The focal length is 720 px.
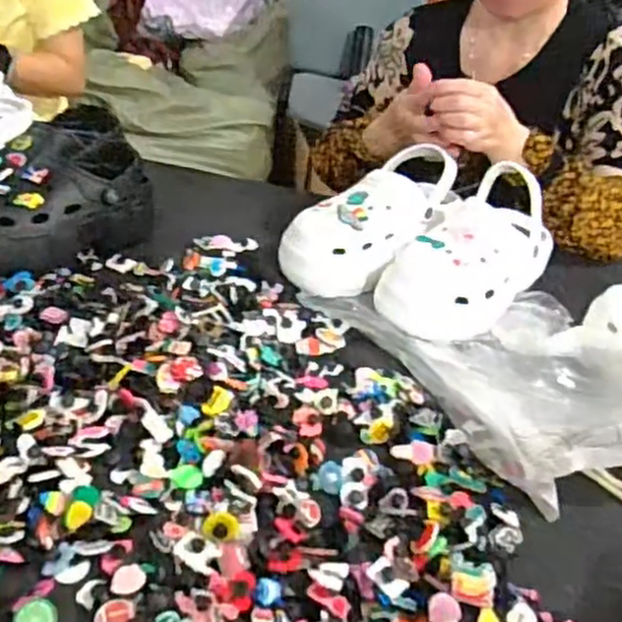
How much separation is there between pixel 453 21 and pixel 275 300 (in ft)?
1.799

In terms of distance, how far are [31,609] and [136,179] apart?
0.477 metres

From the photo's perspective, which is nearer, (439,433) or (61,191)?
(439,433)

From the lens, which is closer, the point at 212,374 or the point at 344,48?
the point at 212,374

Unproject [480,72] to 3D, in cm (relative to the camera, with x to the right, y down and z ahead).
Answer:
(24.9, -35.0, 103.2)

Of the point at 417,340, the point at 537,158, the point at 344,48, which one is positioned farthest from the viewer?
the point at 344,48

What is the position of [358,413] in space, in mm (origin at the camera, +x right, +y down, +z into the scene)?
(43, 92, 657)

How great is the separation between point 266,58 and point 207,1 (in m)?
0.298

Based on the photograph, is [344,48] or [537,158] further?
[344,48]

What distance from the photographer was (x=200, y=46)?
2574 mm

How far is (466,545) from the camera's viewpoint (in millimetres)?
553

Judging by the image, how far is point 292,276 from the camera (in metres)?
0.787

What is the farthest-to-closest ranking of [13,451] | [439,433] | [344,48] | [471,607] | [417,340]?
[344,48] → [417,340] → [439,433] → [13,451] → [471,607]

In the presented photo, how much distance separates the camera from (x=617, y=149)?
0.928 metres

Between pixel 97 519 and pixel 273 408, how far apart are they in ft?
0.569

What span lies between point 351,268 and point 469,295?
0.424 ft

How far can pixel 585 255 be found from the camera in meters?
0.926

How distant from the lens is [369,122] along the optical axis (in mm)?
974

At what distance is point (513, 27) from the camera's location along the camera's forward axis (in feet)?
3.220

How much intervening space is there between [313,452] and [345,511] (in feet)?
0.218

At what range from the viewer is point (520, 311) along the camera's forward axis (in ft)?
2.688

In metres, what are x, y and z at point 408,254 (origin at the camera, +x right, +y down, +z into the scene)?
(0.101, -0.059, 0.737)

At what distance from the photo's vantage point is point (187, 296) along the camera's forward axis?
769 millimetres
